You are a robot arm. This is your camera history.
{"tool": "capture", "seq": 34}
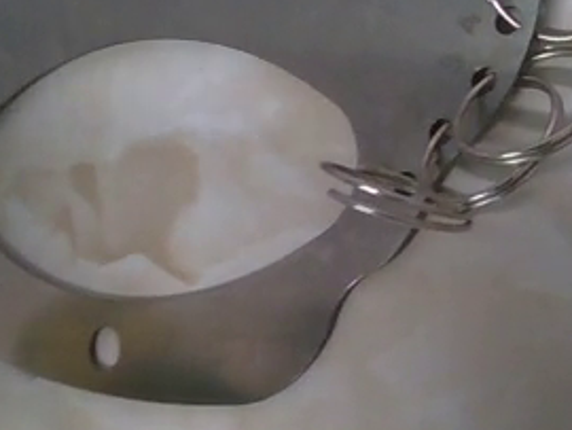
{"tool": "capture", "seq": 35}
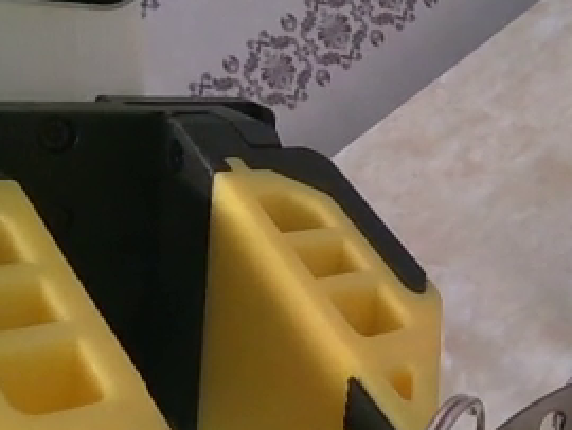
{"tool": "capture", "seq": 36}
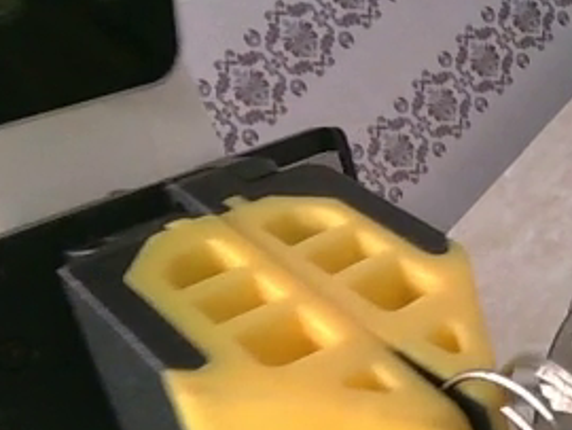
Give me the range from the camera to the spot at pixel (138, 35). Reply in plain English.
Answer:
That's 15.0 centimetres.
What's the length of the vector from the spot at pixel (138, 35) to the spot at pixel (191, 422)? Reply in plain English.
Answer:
It comes to 7.4 centimetres.
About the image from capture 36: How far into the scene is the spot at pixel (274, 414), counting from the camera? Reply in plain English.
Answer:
It's roughly 10.1 centimetres from the lens.
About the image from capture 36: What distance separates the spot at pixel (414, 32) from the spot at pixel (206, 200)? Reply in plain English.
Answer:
My estimate is 65.1 centimetres.
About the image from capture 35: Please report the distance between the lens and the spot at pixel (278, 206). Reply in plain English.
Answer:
About 14.0 centimetres.
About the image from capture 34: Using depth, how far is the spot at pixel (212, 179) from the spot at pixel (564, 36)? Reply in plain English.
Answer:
7.0 centimetres or so.
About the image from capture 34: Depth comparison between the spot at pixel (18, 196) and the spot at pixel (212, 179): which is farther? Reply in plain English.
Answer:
The spot at pixel (18, 196) is further.
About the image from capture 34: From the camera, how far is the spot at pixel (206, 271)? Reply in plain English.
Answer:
15.6 centimetres from the camera.
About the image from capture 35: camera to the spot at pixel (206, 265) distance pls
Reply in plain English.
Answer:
14.4 centimetres from the camera.
